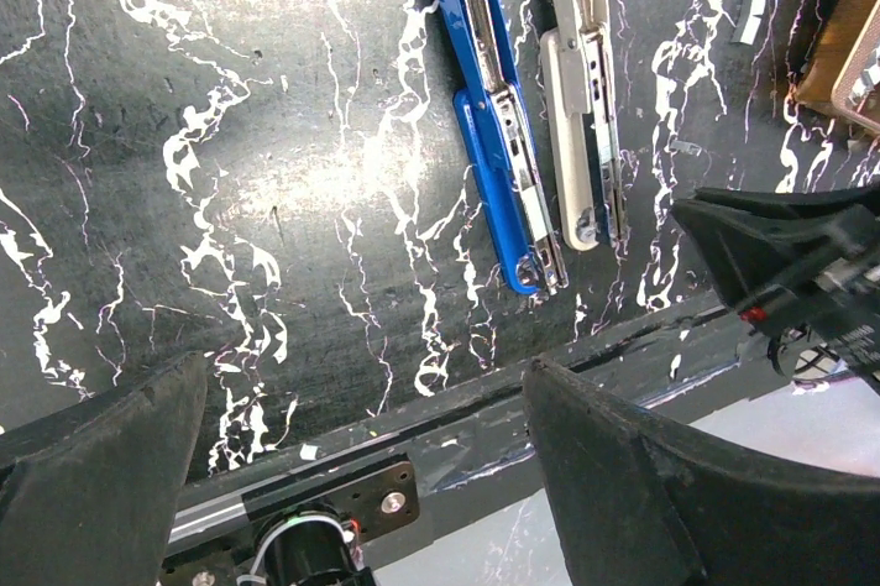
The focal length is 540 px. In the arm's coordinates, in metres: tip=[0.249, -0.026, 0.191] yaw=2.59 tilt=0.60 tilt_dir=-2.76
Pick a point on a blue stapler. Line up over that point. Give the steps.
Blue stapler: at (487, 104)
Where the gripper would land: (248, 216)
Gap right in the picture: about 0.132 m
Gap up in the picture: about 0.058 m
Picture right, in the arm's axes = (cos(yaw), sin(yaw)) = (cos(2.59), sin(2.59)) = (-0.852, 0.524)
Picture up, in the arm's axes = (-sin(yaw), cos(yaw)) = (-0.524, -0.852)
Move = gap right * picture right + gap up * picture up = 0.132 * (-0.852, 0.524) + 0.058 * (-0.524, -0.852) = (-0.143, 0.020) m
New position = tip + move = (0.249, -0.026) + (-0.143, 0.020) = (0.106, -0.006) m
Distance to move = sqrt((-0.143)^2 + 0.020^2) = 0.144 m
Already lined up (within 0.02 m)? 0.144 >= 0.02, so no
